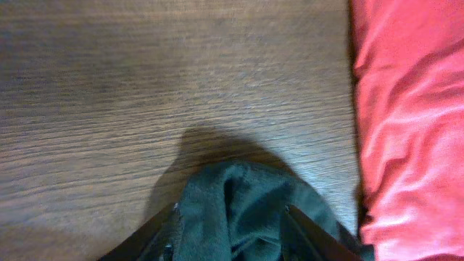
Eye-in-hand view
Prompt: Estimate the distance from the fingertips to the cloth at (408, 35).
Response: roughly 176mm

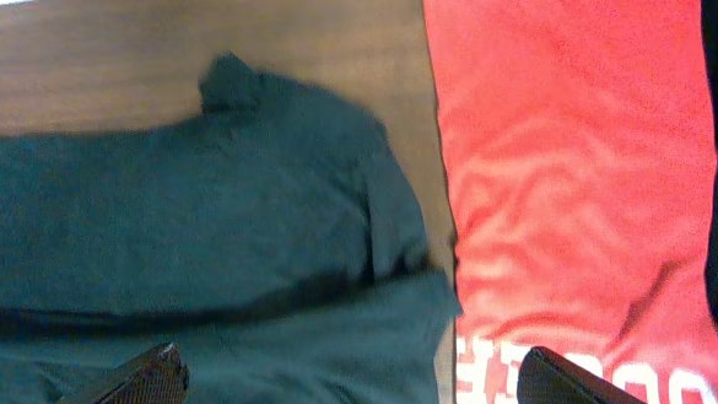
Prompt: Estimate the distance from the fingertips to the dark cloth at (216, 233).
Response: roughly 311mm

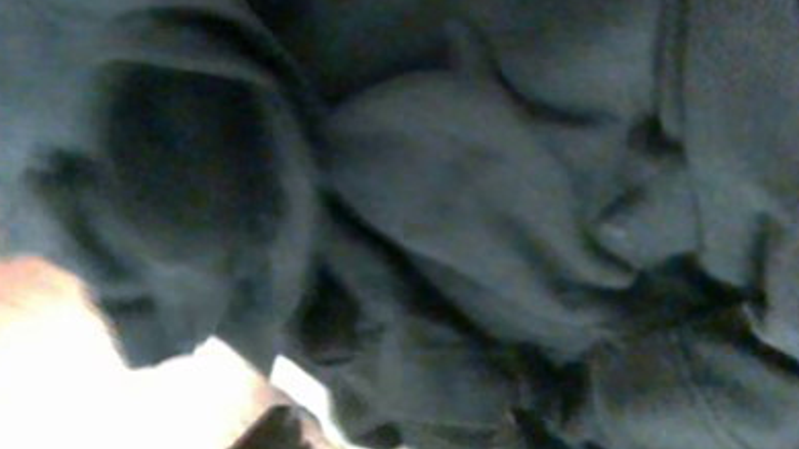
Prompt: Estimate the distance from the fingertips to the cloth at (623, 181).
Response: roughly 90mm

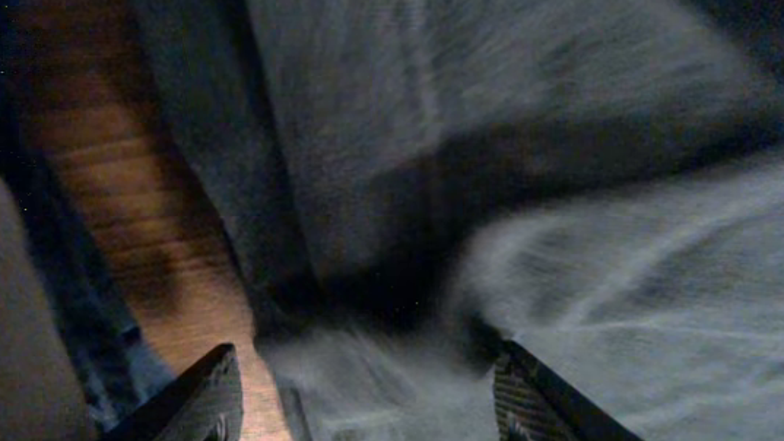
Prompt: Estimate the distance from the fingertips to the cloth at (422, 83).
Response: roughly 56mm

